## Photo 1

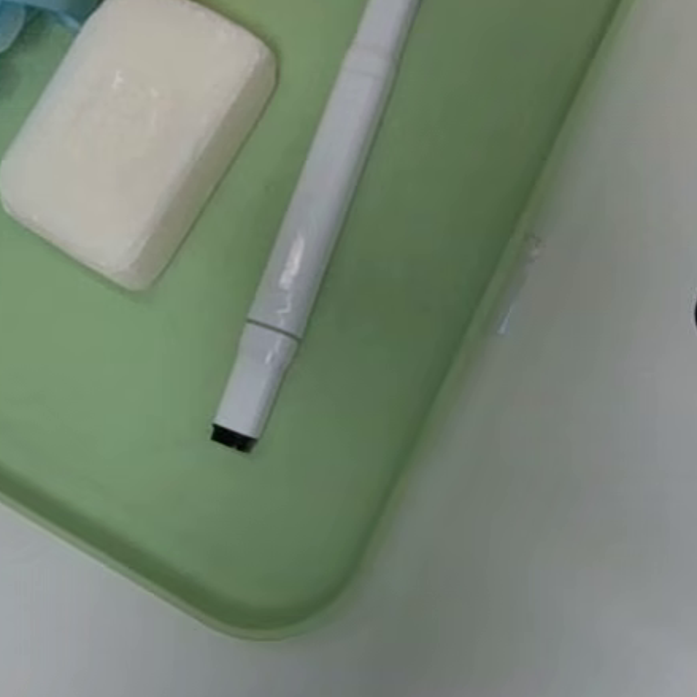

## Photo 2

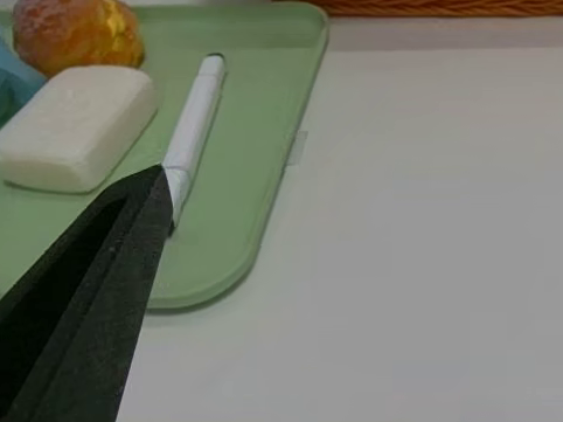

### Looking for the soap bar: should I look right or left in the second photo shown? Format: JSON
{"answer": "left"}

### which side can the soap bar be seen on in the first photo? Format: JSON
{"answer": "left"}

